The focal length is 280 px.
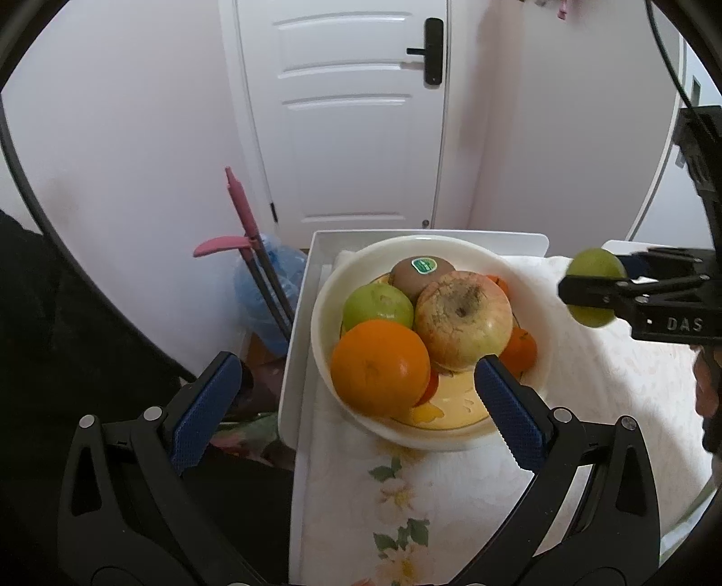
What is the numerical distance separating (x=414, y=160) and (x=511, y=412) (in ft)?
3.706

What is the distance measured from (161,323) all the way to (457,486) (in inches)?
27.74

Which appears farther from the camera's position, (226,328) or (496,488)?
(226,328)

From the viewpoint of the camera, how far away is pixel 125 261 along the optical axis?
0.441m

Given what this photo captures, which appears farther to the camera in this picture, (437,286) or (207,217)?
(207,217)

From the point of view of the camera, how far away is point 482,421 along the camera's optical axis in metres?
0.165

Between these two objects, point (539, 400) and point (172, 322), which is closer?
point (539, 400)

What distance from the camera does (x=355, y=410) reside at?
15.4cm

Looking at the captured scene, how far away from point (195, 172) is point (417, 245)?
749 mm

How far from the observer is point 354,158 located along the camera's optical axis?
1.065 m

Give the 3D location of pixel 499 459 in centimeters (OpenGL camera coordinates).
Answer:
(10.2, -13.4, -15.1)

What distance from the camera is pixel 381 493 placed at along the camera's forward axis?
0.142 m

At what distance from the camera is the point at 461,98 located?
84.4cm

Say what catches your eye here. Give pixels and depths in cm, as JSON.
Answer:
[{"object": "fruit bowl", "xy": [325, 288], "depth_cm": 22.4}]

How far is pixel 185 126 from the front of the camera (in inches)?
23.52

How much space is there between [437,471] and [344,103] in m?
1.079

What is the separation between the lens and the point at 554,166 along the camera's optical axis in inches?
21.99

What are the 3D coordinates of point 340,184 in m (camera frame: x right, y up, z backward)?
(-0.081, 0.395, -1.155)
